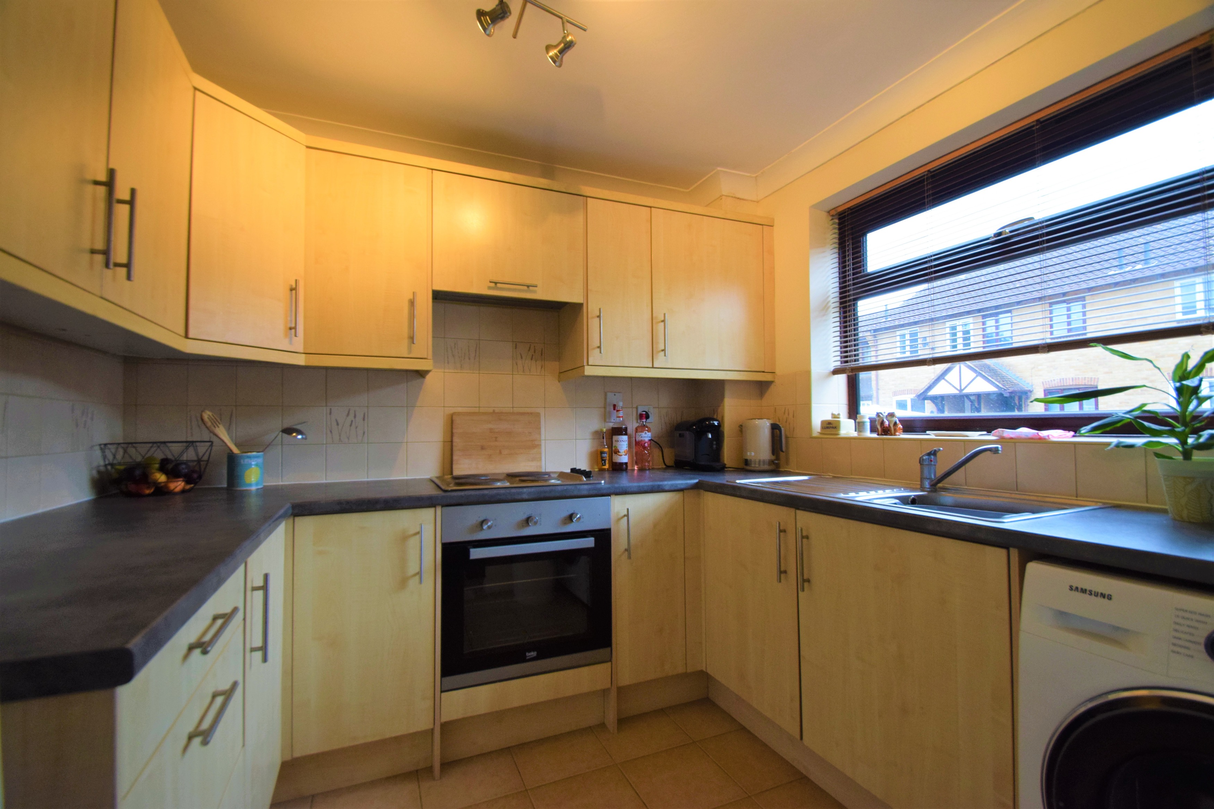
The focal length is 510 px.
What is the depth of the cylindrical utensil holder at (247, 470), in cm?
188.7
